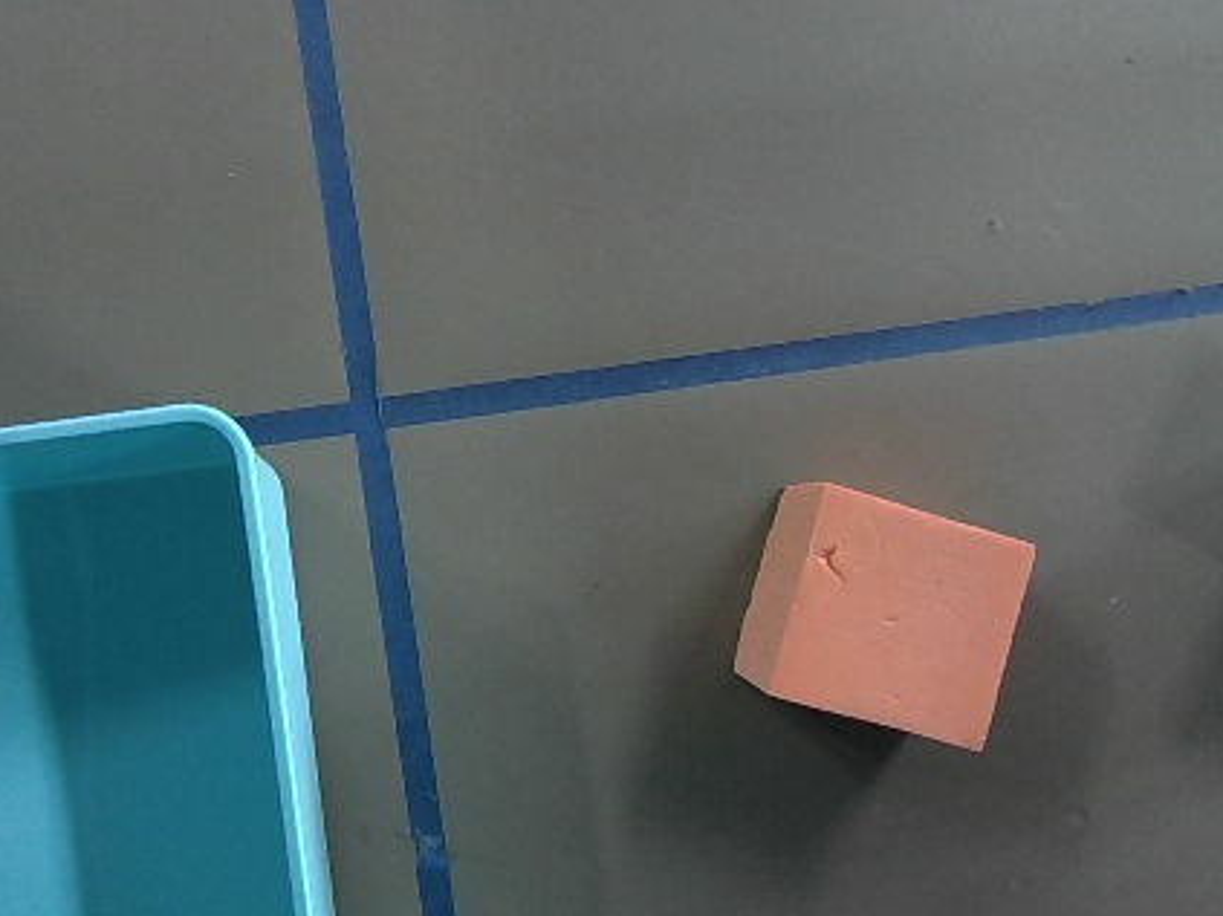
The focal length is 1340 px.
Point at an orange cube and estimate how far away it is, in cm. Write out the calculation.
Pixel: (883, 608)
Edge pixels: (759, 578), (1007, 646)
Size in the image = sqrt((1007 - 759)^2 + (646 - 578)^2) = 257 px
True size ≈ 7.3 cm
Distance from the camera = focal length * true size / size in the image = 1340 * 7.3 / 257 = 38.1 cm
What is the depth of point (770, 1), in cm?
42.9
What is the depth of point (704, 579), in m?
0.42
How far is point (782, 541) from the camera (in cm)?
40.4
